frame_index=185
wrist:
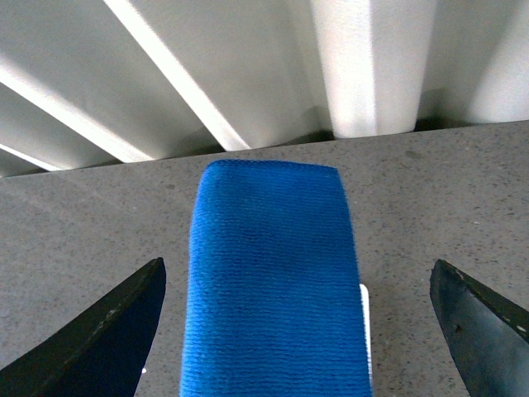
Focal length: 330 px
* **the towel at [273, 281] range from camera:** 17 centimetres
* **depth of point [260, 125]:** 37 centimetres
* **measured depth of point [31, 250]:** 45 centimetres
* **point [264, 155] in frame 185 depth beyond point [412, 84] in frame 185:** 11 centimetres
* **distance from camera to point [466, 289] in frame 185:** 8 centimetres
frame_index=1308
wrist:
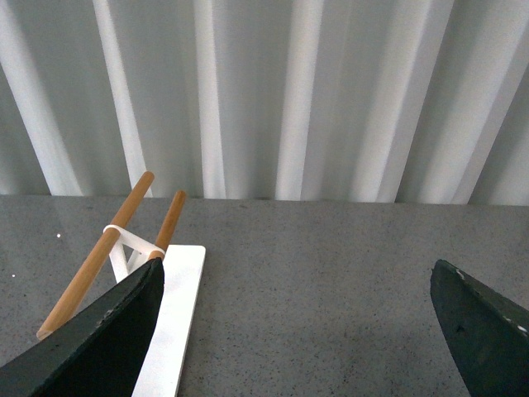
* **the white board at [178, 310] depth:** 41 centimetres
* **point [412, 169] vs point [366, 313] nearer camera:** point [366, 313]
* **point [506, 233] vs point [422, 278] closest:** point [422, 278]
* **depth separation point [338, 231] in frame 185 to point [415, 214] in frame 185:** 12 centimetres
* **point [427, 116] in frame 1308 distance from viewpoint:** 62 centimetres
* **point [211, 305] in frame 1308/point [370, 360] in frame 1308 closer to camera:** point [370, 360] in frame 1308
